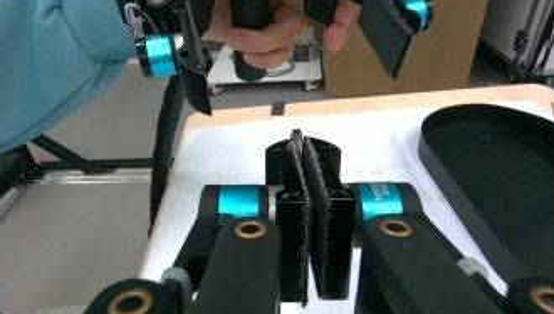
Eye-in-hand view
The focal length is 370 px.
Q: please estimate depth for point (150,245)
A: 9.0 in
B: 21.8 in
C: 14.0 in
A: C
Q: If you stretched a string from point (46,0) straight to point (225,128), how long would it be?
A: 6.9 in
B: 4.0 in
C: 11.8 in
A: C
Q: In this picture, how far from the camera is point (417,153)?
A: 29.9 in
B: 86.5 in
C: 50.8 in
D: 17.6 in
A: D
Q: How far off is point (229,81) from whoever took this picture?
A: 331.9 in
B: 81.7 in
C: 164.7 in
D: 40.6 in
A: B
Q: How far back from the lens is point (271,256)?
A: 1.1 in
B: 2.5 in
A: B
Q: Point (225,128) closer than 30 in to the lens?
A: No
B: Yes
A: B
Q: Could you work out the distance between point (229,81) and point (262,56)?
A: 51.2 in
B: 74.7 in
A: B
